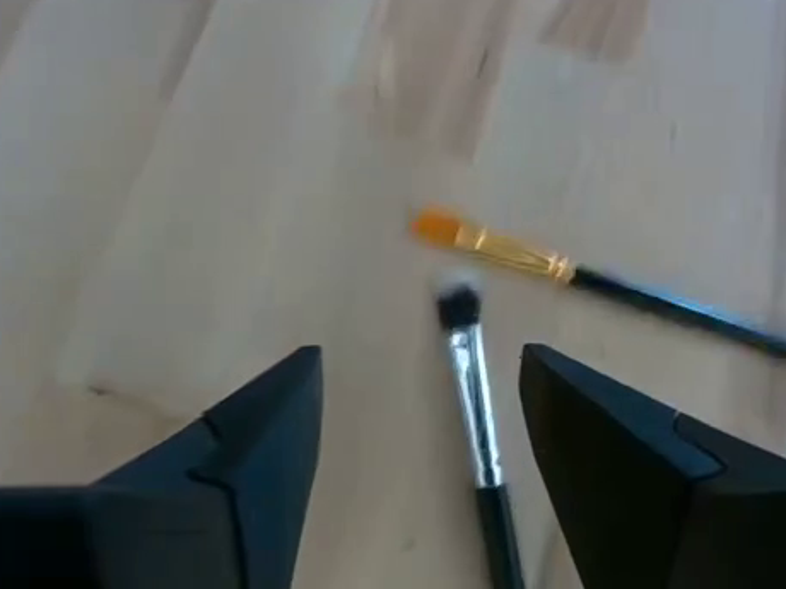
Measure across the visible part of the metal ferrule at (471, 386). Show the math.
True size ≈ 4.1 cm
Edge pixels: (463, 328), (487, 485)
Size in the image = √((487 − 463)² + (485 − 328)²) = 159 px
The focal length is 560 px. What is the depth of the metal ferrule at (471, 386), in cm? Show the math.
Distance from the camera = focal length × true size / size in the image = 560 × 4.1 / 159 = 14.4 cm
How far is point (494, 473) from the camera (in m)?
0.14
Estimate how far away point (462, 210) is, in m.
0.16
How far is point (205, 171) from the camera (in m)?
0.15
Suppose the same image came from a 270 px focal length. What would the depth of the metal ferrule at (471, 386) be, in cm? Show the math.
Distance from the camera = focal length × true size / size in the image = 270 × 4.1 / 159 = 7.0 cm
